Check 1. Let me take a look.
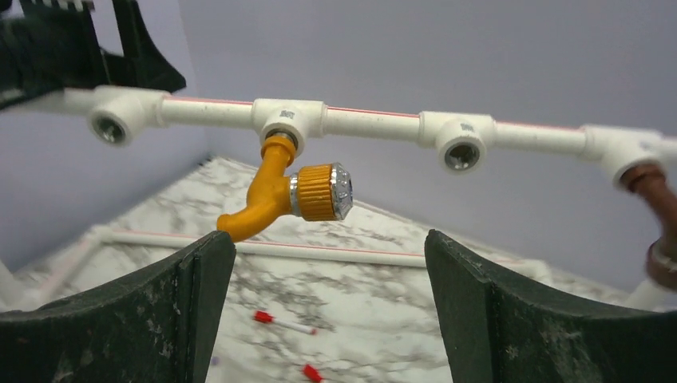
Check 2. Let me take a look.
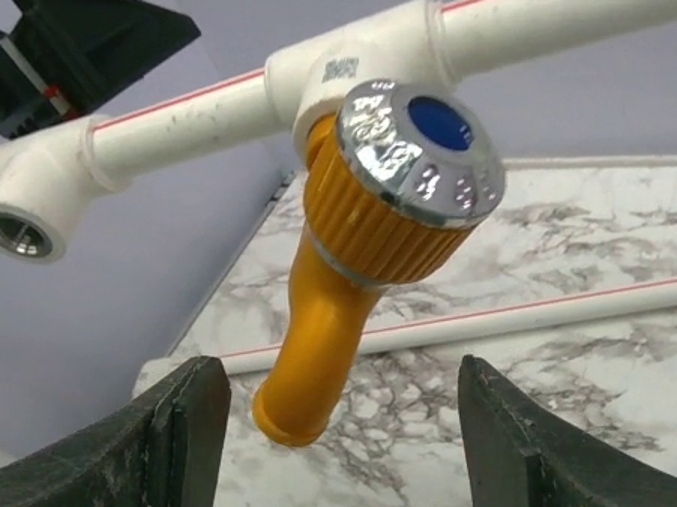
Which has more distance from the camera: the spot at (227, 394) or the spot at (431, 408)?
The spot at (431, 408)

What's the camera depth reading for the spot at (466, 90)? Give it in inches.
Approximately 29.6 inches

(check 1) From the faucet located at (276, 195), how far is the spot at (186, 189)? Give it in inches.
Approximately 28.5 inches

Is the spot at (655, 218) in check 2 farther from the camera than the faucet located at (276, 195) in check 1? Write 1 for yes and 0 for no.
1

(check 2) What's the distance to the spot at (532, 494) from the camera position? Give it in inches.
Approximately 3.3 inches

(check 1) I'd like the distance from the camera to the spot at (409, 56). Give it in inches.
Approximately 24.6 inches

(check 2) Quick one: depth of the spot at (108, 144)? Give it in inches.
Approximately 10.5 inches

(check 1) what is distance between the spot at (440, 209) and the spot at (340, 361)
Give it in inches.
Approximately 15.5 inches

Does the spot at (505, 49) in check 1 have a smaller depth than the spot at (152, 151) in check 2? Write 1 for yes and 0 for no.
0

